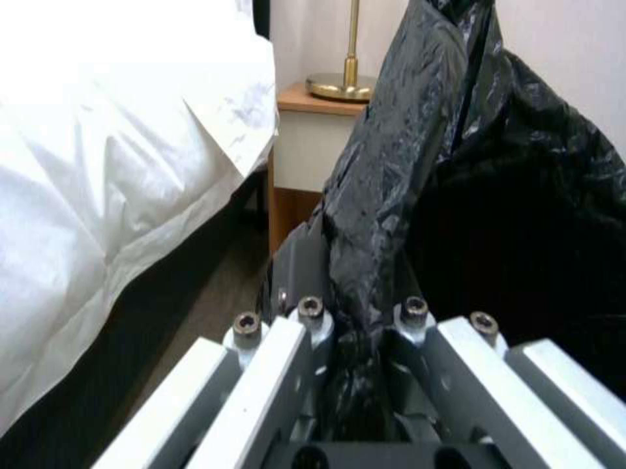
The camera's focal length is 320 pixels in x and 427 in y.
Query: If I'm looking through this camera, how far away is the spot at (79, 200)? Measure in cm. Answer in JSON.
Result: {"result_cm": 28.3}
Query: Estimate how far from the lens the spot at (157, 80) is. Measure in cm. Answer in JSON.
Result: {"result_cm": 39.2}
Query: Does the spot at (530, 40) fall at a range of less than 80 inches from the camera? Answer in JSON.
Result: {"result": true}
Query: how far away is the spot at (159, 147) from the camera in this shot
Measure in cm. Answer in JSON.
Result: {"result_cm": 38.9}
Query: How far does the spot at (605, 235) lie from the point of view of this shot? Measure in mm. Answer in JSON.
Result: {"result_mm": 185}
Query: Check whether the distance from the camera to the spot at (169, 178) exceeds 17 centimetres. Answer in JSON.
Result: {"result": true}
